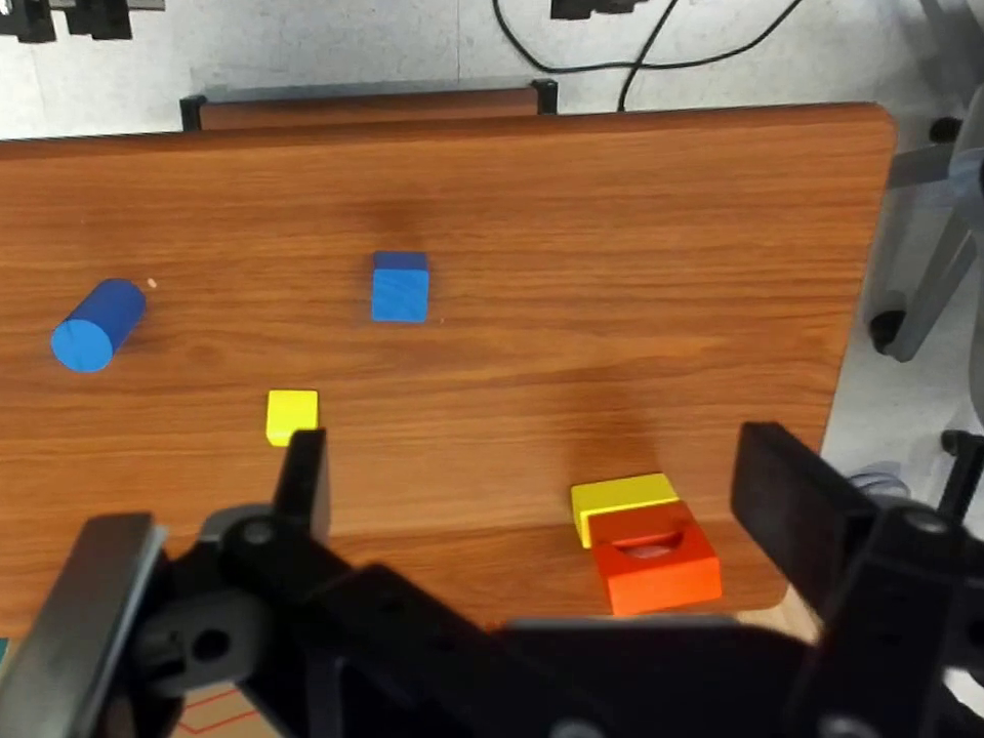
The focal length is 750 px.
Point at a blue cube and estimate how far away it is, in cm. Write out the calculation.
Pixel: (401, 278)
Edge pixels: (399, 322), (401, 252)
Size in pixels = √((401 - 399)² + (322 - 252)²) = 70 px
Real size ≈ 3.9 cm
Depth = focal length × real size / size in pixels = 750 × 3.9 / 70 = 41.8 cm
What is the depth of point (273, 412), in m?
0.458
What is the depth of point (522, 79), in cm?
108.0
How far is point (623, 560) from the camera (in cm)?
42.6
